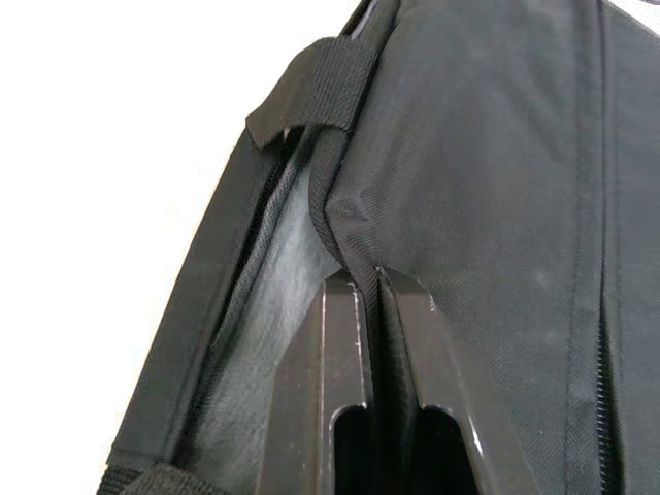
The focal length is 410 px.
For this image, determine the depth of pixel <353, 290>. 77 millimeters
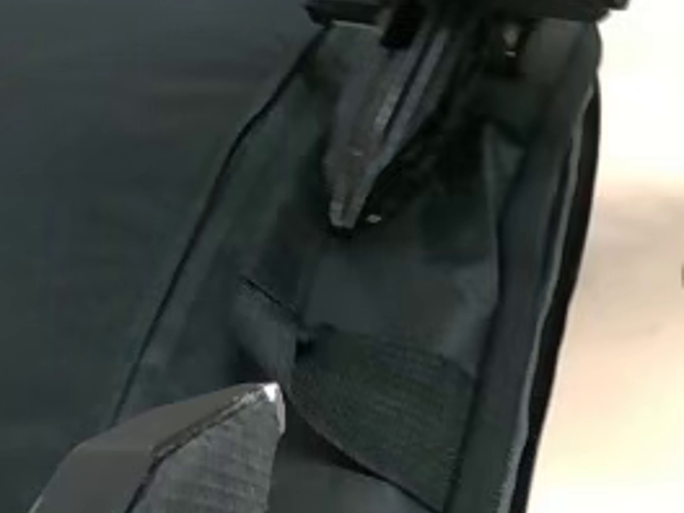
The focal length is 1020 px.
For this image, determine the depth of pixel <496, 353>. 291 millimeters
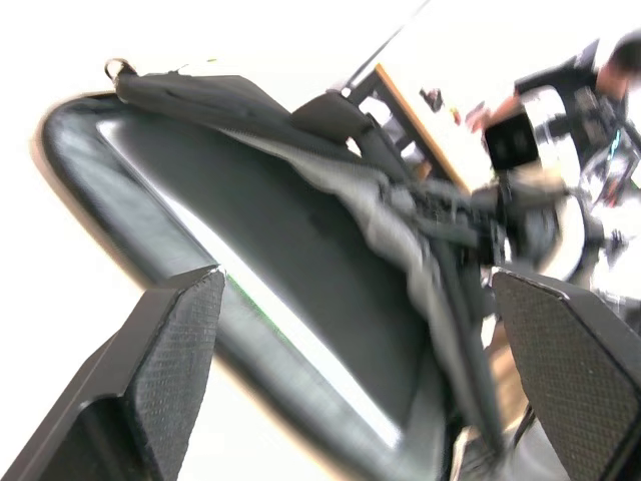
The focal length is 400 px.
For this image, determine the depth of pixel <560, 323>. 74 millimeters
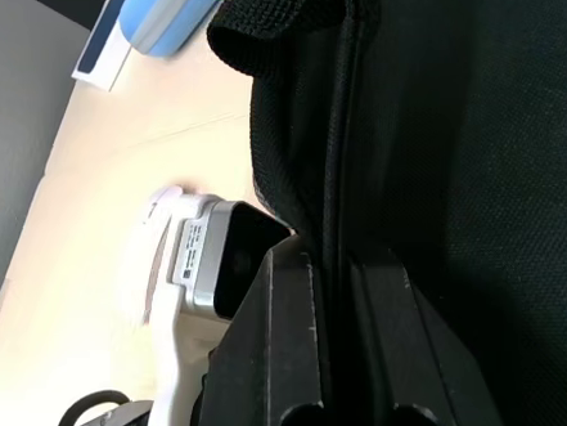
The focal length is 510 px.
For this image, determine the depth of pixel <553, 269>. 96 millimeters
